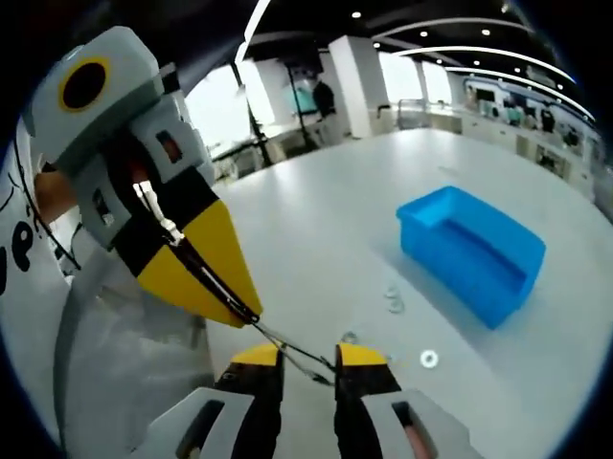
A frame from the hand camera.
> i need the depth for point 370,217
In centimeters, please.
about 30.6 cm
> Which has the larger distance to the camera, point 327,164 or point 404,87?
point 404,87
> What's the spatial distance between point 404,87 and point 253,364 (centimeters)?
about 498.5 cm
> Compared with point 253,364, is point 376,207 farther from the camera? (Y/N)
Y
